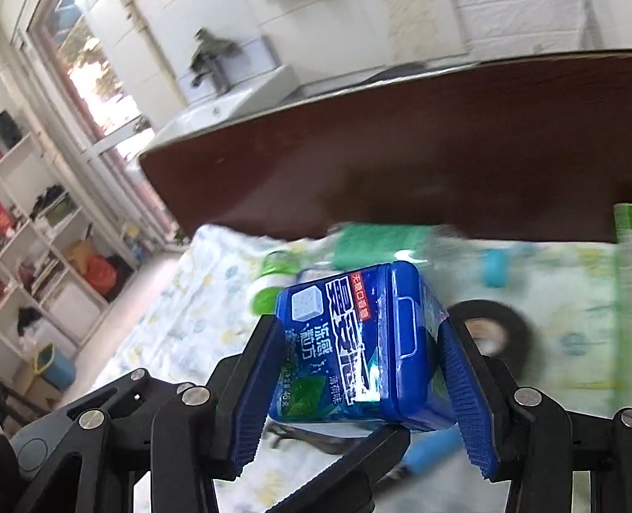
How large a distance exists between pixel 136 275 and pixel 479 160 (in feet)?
7.91

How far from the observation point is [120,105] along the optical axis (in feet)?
5.42

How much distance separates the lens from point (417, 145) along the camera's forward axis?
25.5cm

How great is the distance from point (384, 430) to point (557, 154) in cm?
20.4

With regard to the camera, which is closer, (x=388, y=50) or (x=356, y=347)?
(x=356, y=347)

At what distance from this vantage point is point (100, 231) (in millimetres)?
2095

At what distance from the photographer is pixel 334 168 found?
31.4 centimetres

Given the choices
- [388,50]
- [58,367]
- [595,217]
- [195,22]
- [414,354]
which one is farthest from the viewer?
[58,367]

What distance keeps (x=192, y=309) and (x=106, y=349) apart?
1.77 meters

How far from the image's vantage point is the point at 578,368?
0.639 feet

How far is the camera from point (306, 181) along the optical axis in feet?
1.13

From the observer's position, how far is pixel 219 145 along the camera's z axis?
372 millimetres

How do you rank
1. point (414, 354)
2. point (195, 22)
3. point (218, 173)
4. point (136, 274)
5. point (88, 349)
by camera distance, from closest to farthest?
point (414, 354) → point (218, 173) → point (195, 22) → point (88, 349) → point (136, 274)

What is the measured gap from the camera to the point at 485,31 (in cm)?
57.7

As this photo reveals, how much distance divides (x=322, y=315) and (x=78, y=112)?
7.573 ft

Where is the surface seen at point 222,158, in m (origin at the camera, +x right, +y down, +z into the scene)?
(-0.103, -0.104, 0.385)

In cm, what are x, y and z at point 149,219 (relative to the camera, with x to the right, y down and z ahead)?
(-107.2, -21.7, 221.0)

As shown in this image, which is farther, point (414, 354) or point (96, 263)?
point (96, 263)

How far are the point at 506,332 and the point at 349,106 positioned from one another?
196 millimetres

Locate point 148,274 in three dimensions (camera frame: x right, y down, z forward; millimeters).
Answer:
(-1058, 124, 2185)

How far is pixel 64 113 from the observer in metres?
1.69

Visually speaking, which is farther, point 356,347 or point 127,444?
point 356,347

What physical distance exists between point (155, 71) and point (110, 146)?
79.9cm
